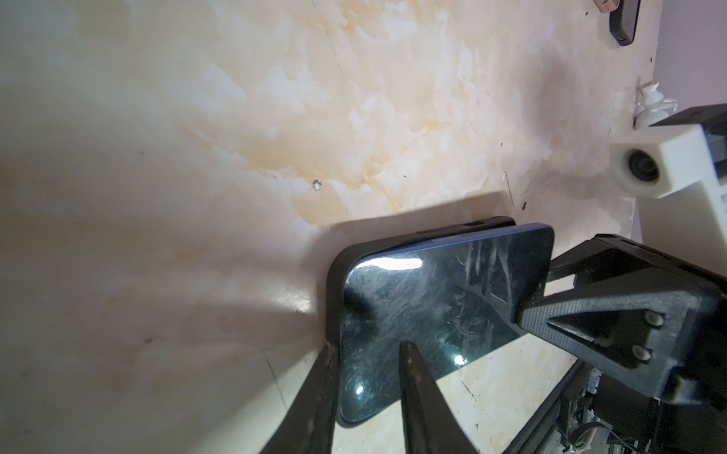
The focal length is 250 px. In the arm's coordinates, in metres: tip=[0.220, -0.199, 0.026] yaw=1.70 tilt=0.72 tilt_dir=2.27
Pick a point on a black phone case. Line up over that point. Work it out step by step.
Black phone case: pixel (334, 299)
Going straight down, the gripper lands at: (356, 354)
Gap right in the picture ≈ -0.006 m
Gap up in the picture ≈ 0.021 m
Picture right, in the arm's axes = (cos(yaw), sin(yaw)) = (cos(1.70), sin(1.70)) = (-0.129, 0.992)
Picture up, in the arm's axes = (-sin(yaw), cos(yaw)) = (-0.992, -0.129)
Move = gap right × picture right + gap up × picture up = -0.006 × (-0.129, 0.992) + 0.021 × (-0.992, -0.129) = (-0.020, -0.009) m
Target = tip + move = (0.220, -0.199) + (-0.020, -0.009) = (0.200, -0.208) m
Length of the move = √((-0.020)² + (-0.009)²) = 0.022 m
Lined up before moving (within 0.02 m)? 0.022 ≥ 0.02, so no
